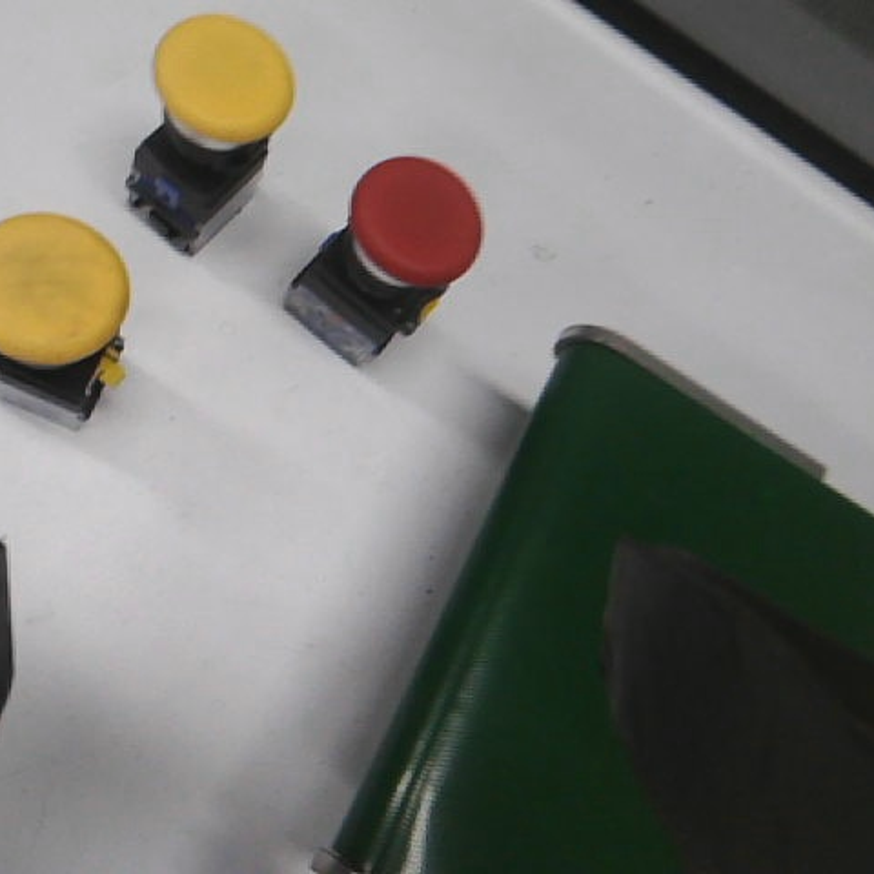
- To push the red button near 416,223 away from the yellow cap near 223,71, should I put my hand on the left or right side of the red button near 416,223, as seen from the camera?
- Left.
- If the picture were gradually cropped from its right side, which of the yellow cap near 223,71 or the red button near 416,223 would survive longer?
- The yellow cap.
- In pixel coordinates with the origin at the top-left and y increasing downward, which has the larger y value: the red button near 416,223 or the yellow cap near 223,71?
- The red button.
